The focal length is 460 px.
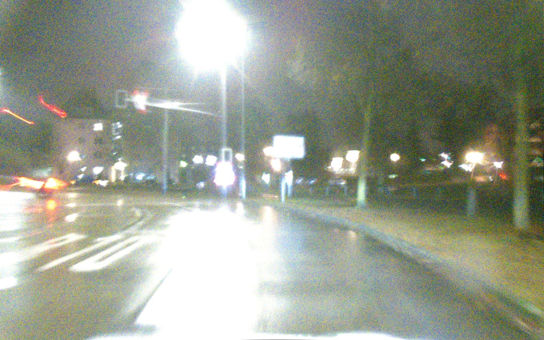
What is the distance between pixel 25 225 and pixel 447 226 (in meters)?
12.7

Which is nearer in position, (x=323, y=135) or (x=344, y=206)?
(x=344, y=206)

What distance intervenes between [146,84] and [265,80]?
27.5 ft

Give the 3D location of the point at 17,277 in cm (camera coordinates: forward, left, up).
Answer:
(681, 385, -156)

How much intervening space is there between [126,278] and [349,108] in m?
16.1

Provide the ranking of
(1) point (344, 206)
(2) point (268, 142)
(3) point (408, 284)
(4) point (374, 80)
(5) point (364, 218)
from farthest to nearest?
(2) point (268, 142)
(1) point (344, 206)
(4) point (374, 80)
(5) point (364, 218)
(3) point (408, 284)

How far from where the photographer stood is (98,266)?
7.49m

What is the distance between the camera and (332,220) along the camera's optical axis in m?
16.2

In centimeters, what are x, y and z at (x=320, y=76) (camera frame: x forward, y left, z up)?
(1966, -187, 372)

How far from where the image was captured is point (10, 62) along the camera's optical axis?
23.4m

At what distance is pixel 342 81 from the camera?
18.5 meters

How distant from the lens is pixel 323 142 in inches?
976

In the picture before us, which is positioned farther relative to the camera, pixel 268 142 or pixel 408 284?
pixel 268 142

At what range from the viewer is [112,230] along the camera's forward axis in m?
12.2

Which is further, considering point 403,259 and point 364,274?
point 403,259

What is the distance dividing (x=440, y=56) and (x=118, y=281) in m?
8.35

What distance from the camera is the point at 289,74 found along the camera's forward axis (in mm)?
19678

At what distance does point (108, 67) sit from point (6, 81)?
5.57 meters

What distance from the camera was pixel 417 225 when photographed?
44.1 ft

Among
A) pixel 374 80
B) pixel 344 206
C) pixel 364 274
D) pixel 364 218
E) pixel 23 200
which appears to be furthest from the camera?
pixel 23 200

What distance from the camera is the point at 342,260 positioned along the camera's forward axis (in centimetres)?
823

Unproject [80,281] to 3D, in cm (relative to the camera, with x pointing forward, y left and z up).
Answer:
(657, 282, -156)

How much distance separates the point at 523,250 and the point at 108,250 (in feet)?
26.5
